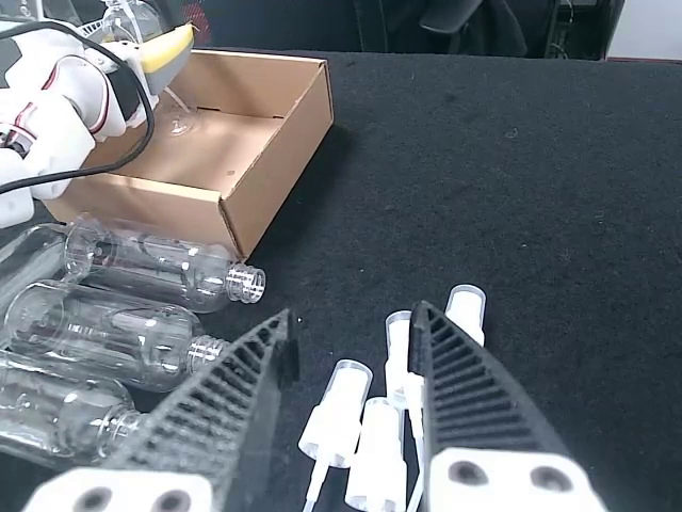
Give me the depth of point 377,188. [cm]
About 30.1 cm.
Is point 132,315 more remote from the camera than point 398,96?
Nope.
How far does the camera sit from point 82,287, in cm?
About 24.6 cm.
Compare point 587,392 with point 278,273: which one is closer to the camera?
Point 587,392.
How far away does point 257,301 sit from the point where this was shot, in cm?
About 25.6 cm.
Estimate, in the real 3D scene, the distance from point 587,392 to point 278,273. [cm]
About 15.9 cm.
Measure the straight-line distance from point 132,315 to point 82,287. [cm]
About 3.9 cm.
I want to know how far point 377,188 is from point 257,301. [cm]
About 10.5 cm.
